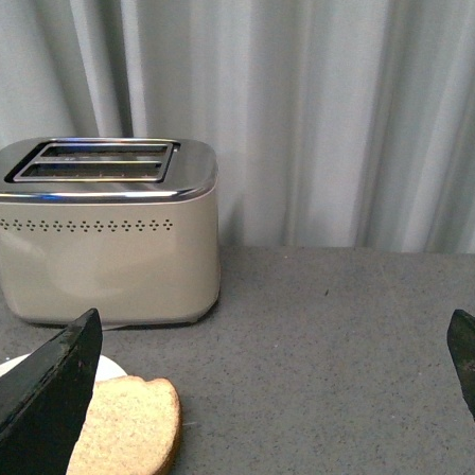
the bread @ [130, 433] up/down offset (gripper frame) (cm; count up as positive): -24.9
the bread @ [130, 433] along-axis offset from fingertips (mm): 136
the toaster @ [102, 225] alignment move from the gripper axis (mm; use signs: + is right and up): -135, -135
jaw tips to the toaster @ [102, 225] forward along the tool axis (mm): 278
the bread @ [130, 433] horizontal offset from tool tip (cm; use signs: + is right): -9.1
